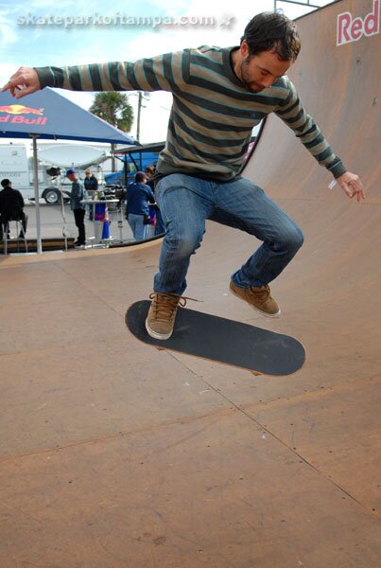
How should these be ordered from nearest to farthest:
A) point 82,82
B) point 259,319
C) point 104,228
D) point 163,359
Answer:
1. point 82,82
2. point 163,359
3. point 259,319
4. point 104,228

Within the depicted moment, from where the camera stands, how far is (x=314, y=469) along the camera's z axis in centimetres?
251

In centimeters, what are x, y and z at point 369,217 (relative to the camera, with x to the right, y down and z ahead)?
(215, -80, 650)

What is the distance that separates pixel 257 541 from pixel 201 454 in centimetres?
67

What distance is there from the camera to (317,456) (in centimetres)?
262

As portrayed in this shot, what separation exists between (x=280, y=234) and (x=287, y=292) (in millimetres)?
2994

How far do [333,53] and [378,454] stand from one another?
25.6 feet

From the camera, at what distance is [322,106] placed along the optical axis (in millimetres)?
8672

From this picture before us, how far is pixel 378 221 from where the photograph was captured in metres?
6.31

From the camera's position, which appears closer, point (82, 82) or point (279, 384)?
point (82, 82)

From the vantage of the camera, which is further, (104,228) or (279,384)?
(104,228)

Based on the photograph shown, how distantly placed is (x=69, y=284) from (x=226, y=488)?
181 inches

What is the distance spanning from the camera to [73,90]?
2.62 meters

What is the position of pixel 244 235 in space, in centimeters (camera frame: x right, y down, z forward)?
(78, -70, 777)

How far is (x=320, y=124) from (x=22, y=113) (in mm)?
4637

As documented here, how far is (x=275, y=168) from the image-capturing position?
915 cm

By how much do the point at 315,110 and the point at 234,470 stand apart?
7.56m

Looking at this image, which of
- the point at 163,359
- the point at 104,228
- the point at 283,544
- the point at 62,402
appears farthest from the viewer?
the point at 104,228

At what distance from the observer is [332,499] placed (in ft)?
7.44

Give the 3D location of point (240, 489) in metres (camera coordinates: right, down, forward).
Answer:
(0.22, 0.89, 2.35)

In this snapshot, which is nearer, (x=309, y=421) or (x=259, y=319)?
(x=309, y=421)

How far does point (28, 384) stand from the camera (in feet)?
11.5

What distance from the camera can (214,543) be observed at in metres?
2.00
